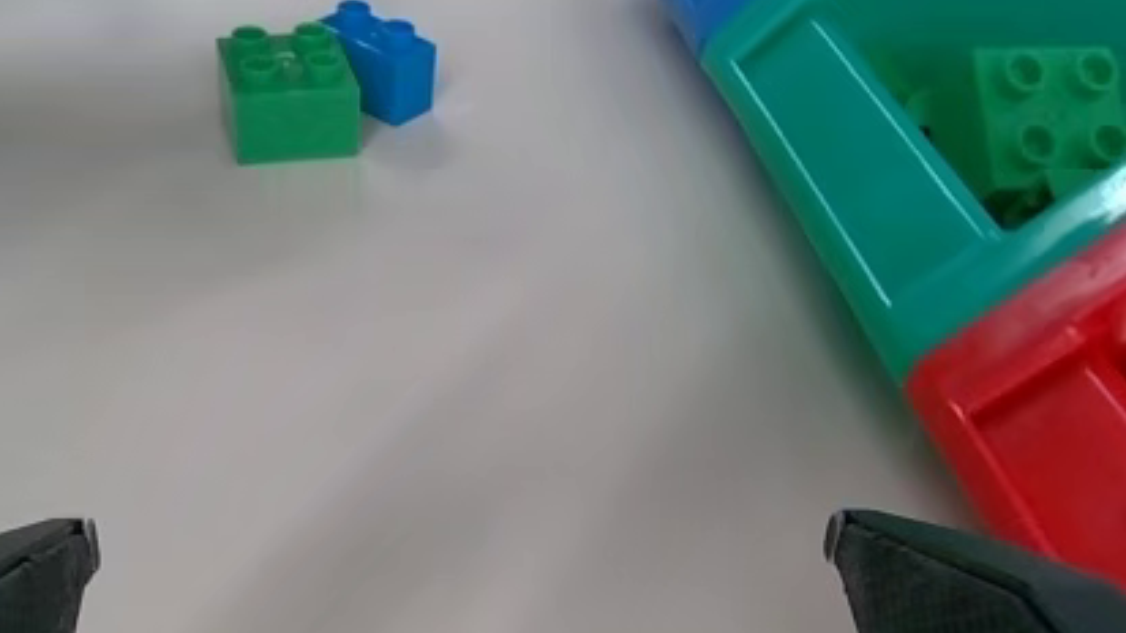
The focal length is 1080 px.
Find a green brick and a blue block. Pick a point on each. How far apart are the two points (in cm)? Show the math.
Green brick: pixel (290, 94), depth ≈ 25.9 cm
Blue block: pixel (388, 53), depth ≈ 27.7 cm
Gap across the image ≈ 2.9 cm
Depth gap = 27.7 - 25.9 = 1.8 cm
Distance = √(gap across the image² + depth gap²) = √(2.9² + 1.8²) = 3.4 cm
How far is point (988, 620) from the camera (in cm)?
7.7
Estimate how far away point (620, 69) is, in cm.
31.3
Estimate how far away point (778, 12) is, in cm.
24.9
